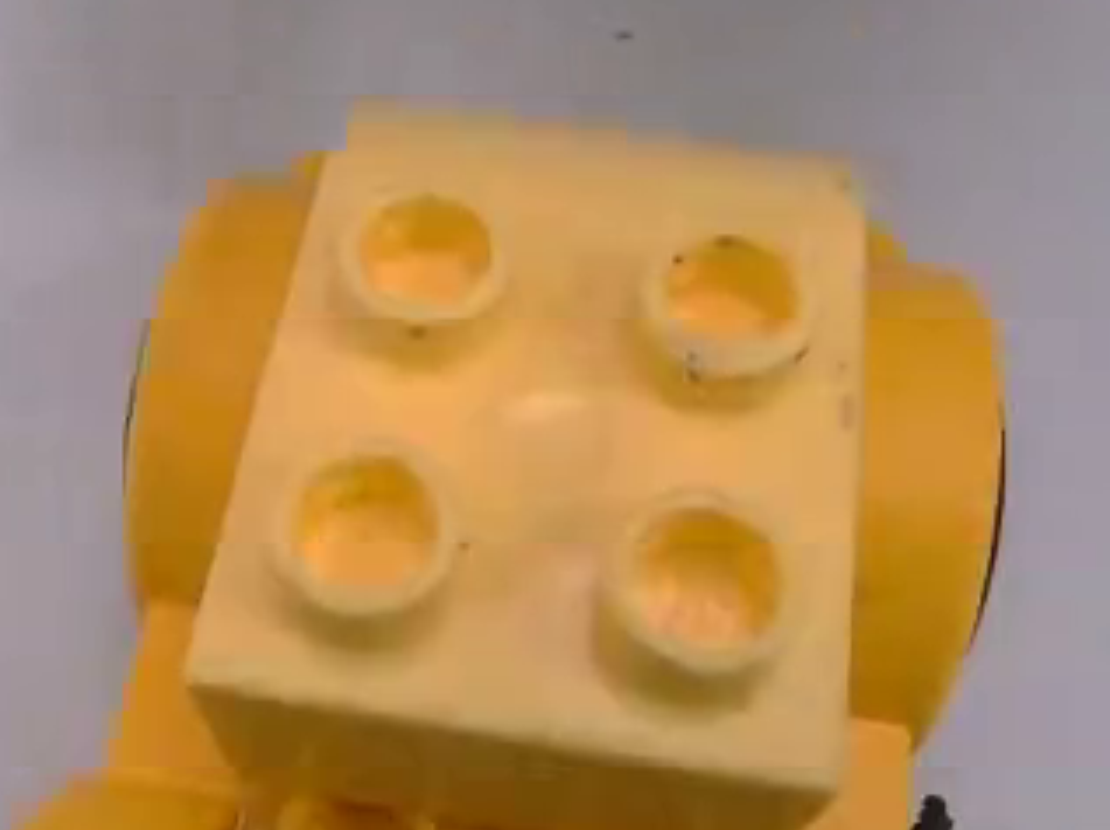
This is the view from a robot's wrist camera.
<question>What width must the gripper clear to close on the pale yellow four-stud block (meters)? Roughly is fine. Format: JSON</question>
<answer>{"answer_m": 0.03}</answer>
